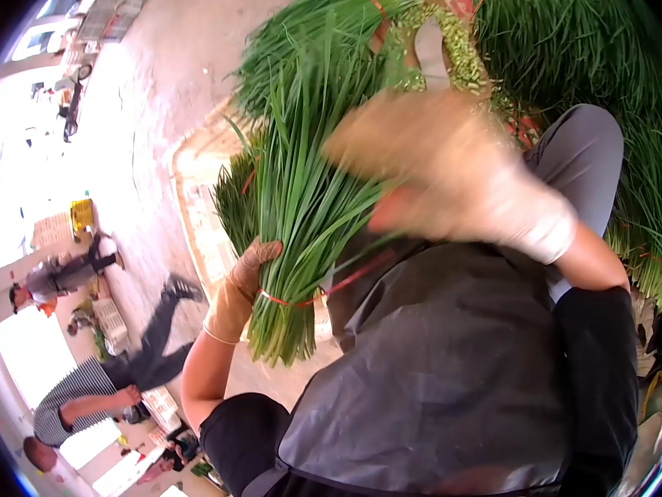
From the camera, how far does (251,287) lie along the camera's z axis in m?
0.35

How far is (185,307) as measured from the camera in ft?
4.83

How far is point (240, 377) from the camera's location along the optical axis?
4.544ft

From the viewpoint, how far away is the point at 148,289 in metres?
1.89

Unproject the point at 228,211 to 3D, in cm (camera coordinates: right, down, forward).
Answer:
(-37.5, -13.3, 86.4)

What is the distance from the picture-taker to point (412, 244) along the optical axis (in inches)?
17.00

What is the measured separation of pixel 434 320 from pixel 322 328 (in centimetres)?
42.3

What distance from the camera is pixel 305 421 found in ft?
0.68

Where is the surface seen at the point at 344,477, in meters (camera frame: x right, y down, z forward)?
(0.007, 0.184, 0.142)

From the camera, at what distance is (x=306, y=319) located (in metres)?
0.35

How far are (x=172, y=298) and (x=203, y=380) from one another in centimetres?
119.9

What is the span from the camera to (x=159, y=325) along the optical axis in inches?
42.19

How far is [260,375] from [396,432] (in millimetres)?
1466

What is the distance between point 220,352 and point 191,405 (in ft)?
0.34

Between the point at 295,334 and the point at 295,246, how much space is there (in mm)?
130

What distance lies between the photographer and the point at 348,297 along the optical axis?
471 mm

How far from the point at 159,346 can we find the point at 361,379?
1259 millimetres

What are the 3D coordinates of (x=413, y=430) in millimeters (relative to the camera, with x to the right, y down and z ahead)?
(64, 145, 156)
